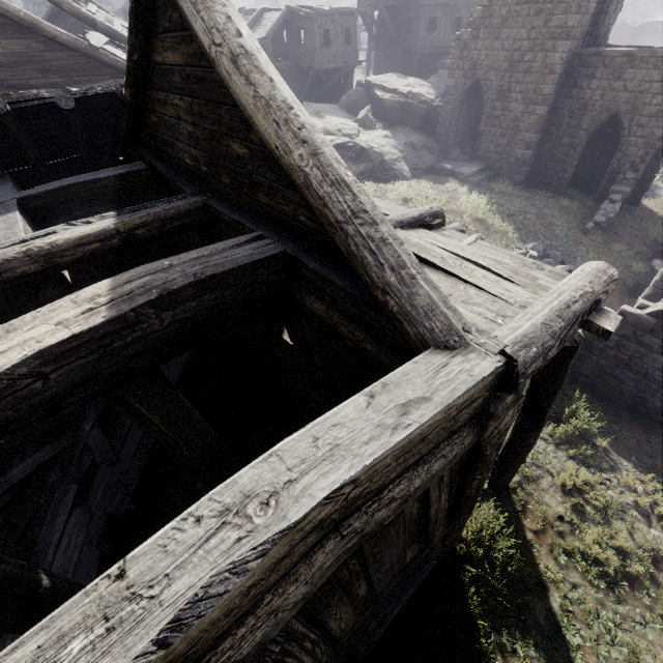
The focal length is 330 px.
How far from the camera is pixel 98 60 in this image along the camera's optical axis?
10.1 m

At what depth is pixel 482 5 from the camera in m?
16.7

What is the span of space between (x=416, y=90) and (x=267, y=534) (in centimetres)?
2536

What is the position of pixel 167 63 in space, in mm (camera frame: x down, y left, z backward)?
(-3405, 2088, -4215)

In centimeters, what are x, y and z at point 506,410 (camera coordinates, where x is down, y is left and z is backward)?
(58, -127, -241)

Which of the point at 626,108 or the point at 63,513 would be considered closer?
the point at 63,513

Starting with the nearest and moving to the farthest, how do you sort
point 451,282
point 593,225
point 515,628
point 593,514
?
point 451,282, point 515,628, point 593,514, point 593,225

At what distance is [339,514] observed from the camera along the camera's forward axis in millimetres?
1753

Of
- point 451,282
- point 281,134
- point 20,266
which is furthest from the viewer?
point 20,266

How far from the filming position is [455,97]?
1958cm

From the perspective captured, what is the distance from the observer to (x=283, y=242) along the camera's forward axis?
3.51 metres

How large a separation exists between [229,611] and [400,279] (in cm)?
209

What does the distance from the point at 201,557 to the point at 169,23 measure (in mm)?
5182

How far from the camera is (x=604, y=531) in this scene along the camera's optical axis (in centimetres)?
671

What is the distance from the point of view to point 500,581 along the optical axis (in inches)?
242

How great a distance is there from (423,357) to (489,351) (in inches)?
17.8

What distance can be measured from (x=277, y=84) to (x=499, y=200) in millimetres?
17047

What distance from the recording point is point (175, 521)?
1505 millimetres

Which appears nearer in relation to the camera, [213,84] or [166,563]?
[166,563]

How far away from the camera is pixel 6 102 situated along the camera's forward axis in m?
4.95

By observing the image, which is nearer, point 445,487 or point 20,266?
point 445,487

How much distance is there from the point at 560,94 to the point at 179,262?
22.3m

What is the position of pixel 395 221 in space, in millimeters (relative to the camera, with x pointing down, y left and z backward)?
(-1412, -815, -4242)
